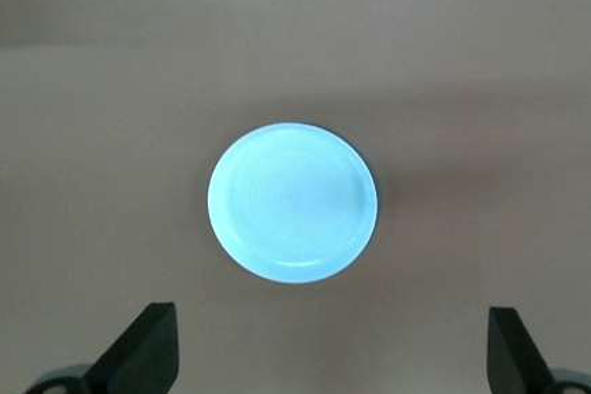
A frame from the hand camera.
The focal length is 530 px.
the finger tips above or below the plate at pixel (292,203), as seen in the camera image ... below
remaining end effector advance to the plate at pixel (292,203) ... 422mm
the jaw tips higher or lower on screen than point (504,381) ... higher
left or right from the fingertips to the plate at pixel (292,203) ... left
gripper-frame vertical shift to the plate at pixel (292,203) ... down: 73mm
